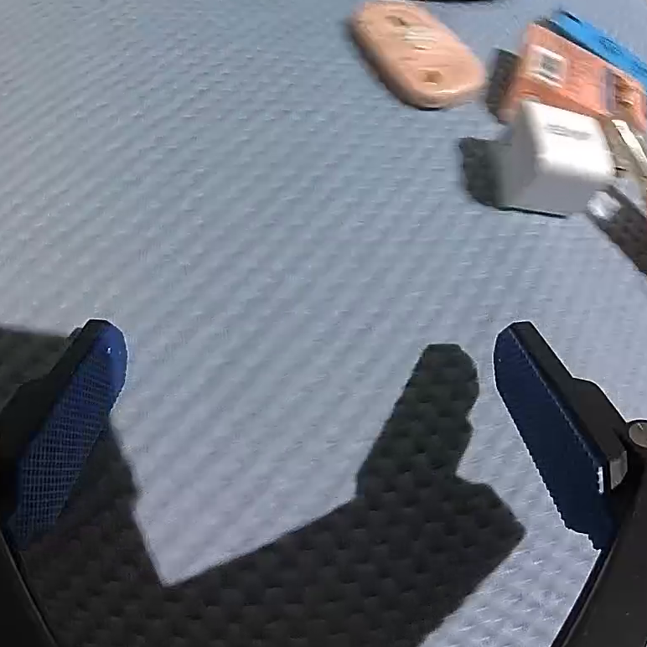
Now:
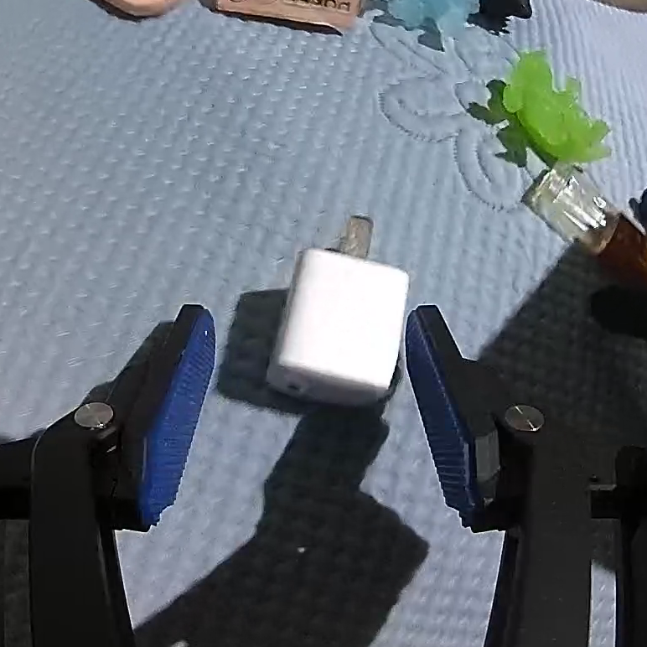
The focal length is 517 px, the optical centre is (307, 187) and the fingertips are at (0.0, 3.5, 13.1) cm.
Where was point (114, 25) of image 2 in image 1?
[391, 105]
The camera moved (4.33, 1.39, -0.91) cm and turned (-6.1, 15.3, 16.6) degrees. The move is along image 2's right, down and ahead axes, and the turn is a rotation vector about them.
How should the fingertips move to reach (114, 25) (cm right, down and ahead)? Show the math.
Same point in image 1: (391, 105)
Lens distortion: too large to triangulate
Depth by eye ≈ 17.6 cm
Right of the camera ≈ -7.2 cm
Down from the camera ≈ -6.0 cm
From the fingertips = (right, down, depth) - fingertips = (-7.2, -6.0, 17.6) - (0.0, 3.5, 13.1) = (-7.2, -9.5, 4.5) cm
Between the fingers? no
